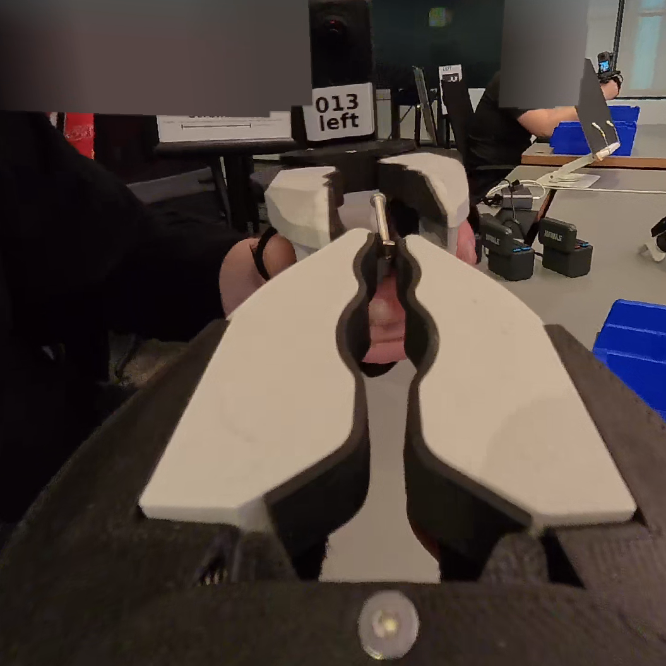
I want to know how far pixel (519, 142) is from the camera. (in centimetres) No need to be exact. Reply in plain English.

220 centimetres.

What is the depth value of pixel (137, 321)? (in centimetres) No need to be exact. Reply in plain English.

It's roughly 44 centimetres from the lens.

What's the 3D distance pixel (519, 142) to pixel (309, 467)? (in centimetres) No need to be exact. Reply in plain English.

approx 248 centimetres

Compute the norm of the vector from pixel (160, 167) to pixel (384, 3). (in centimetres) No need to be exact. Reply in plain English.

That's roughly 285 centimetres.

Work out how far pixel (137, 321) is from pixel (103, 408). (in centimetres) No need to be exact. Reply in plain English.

Somewhere around 10 centimetres.

